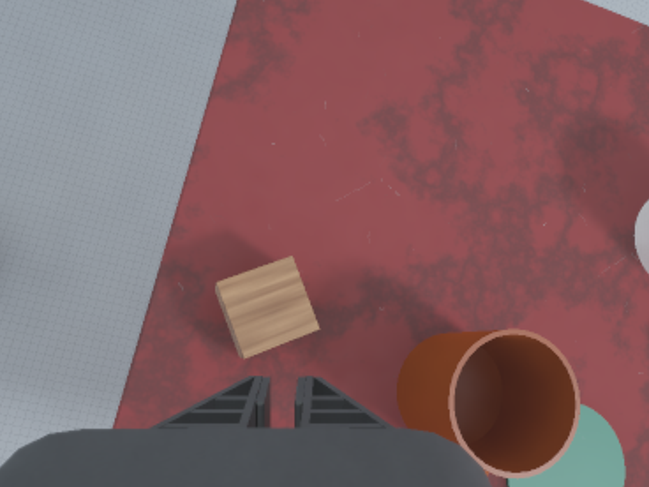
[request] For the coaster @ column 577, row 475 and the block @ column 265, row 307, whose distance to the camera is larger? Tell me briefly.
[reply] Farther: the coaster
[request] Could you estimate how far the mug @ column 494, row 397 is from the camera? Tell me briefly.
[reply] I'd say 42.1 centimeters.
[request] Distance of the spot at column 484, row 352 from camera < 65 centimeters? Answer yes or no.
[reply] Yes
